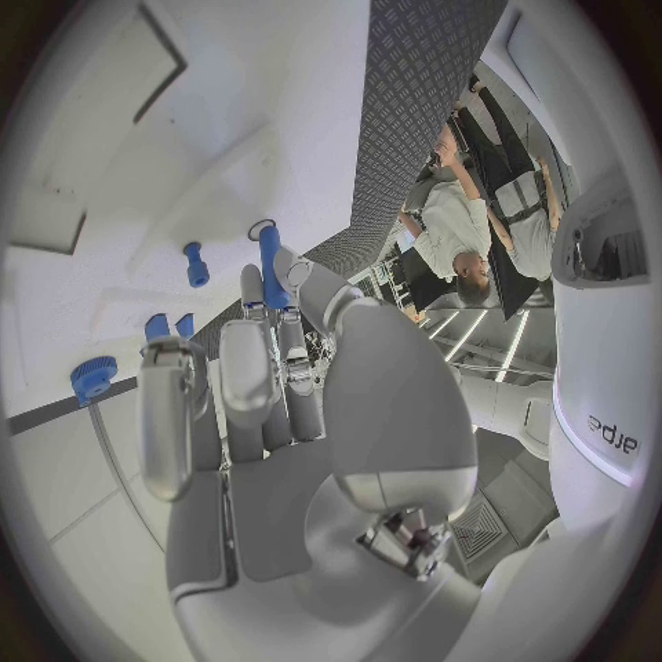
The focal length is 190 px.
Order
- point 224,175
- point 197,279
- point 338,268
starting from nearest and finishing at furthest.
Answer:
1. point 224,175
2. point 197,279
3. point 338,268

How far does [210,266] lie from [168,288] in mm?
36

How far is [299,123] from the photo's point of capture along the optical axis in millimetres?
68

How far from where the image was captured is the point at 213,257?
4.67 inches

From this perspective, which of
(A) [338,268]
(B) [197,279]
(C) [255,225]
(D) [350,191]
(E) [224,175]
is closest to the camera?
(E) [224,175]

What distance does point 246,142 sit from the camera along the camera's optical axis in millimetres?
63

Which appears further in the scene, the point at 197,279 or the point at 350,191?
the point at 350,191

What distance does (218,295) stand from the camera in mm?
181

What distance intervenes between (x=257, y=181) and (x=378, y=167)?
0.380ft

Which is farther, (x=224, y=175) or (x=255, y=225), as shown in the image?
(x=255, y=225)

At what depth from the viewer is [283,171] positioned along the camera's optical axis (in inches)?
3.62

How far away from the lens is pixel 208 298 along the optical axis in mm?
170

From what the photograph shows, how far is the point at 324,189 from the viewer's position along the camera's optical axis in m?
0.130

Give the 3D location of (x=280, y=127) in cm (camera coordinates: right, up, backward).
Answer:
(-2.0, 7.6, -6.5)

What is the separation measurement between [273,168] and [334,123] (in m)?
0.040

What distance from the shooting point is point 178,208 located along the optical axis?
67mm

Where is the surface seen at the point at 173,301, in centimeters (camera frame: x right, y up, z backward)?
(-13.0, 2.0, -12.8)

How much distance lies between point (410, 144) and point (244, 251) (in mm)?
165

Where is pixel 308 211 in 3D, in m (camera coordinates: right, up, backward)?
(-0.013, 0.081, -0.146)

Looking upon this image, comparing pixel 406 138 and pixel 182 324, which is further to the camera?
pixel 182 324

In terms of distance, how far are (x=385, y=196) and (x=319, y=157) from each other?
0.454ft

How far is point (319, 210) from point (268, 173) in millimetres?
74

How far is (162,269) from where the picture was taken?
92mm
